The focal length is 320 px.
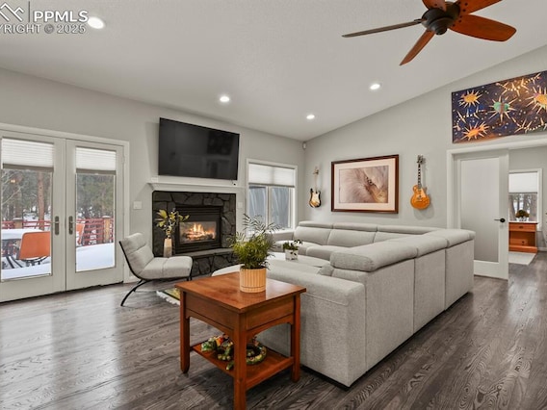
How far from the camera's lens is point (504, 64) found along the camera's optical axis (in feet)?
16.0

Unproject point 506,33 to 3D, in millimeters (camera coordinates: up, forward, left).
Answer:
(1336, 2442, -1808)

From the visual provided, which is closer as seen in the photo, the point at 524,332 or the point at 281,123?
the point at 524,332

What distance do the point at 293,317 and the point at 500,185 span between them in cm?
464

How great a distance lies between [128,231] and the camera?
467 centimetres

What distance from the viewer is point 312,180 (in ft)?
24.6

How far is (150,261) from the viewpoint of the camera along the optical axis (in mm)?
4198

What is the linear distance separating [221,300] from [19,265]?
3.46 m

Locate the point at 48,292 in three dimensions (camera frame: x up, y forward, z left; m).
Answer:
(-1.11, 4.04, 2.87)

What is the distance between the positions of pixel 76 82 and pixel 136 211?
1870 mm

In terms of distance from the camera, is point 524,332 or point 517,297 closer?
point 524,332

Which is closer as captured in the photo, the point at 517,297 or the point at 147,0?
the point at 147,0

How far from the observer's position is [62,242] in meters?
4.11

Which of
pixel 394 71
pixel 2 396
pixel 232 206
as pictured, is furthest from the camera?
pixel 232 206

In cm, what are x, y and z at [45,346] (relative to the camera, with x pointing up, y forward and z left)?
(-118, 264, 190)

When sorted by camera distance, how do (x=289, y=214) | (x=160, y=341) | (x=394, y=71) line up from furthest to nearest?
(x=289, y=214)
(x=394, y=71)
(x=160, y=341)

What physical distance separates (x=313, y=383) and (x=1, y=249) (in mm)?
3880

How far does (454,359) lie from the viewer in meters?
2.42

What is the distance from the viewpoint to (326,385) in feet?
6.77

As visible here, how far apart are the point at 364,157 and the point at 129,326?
17.2 feet

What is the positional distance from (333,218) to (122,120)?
4558 mm

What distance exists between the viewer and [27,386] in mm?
2079

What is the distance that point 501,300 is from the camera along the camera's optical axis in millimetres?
3848
